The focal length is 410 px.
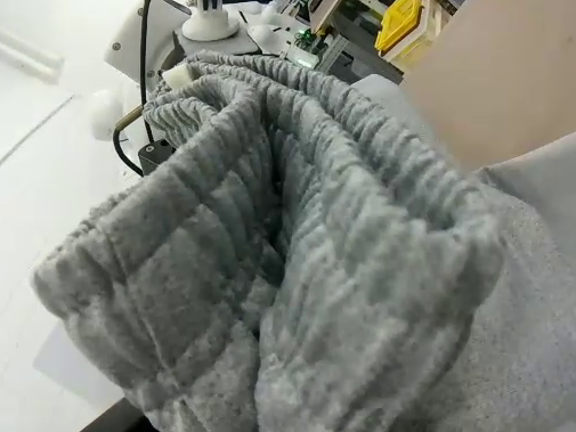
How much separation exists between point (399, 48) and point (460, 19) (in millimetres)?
927

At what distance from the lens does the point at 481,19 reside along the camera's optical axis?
521 mm

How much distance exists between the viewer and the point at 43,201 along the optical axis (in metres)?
3.286

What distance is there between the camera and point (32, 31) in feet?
12.198

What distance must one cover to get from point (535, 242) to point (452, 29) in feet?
1.505

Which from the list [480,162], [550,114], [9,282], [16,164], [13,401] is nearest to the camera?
[550,114]

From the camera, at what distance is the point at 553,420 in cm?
18.5

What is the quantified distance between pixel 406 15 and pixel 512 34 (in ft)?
3.902

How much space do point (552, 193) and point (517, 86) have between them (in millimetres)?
164

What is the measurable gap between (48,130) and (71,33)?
3.641 feet

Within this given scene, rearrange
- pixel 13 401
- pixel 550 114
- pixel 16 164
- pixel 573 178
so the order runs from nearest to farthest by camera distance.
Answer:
pixel 573 178 < pixel 550 114 < pixel 13 401 < pixel 16 164

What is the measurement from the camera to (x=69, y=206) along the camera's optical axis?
340.3 centimetres

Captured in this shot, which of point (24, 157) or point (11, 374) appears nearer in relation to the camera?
point (11, 374)

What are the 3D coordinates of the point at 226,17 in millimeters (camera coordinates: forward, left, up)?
(269, 44, 141)

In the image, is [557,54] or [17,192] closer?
[557,54]

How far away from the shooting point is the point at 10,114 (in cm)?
356.8

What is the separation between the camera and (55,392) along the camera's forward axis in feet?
8.050

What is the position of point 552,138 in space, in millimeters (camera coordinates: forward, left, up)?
(320, -243, 70)

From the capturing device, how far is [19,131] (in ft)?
11.591

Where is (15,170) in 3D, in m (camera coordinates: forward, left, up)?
(3.269, 2.561, 0.419)

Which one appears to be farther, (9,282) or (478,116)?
(9,282)

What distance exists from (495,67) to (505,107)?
8.3cm

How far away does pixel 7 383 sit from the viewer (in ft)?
7.439
